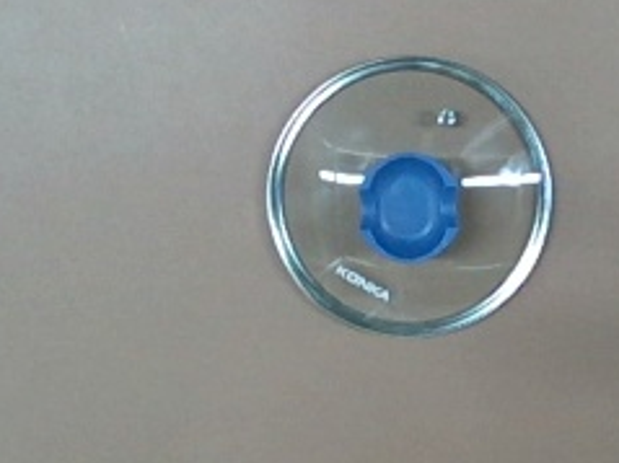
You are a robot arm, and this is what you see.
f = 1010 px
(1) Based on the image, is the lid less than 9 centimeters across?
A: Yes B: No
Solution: B
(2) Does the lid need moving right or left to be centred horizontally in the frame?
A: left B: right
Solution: A
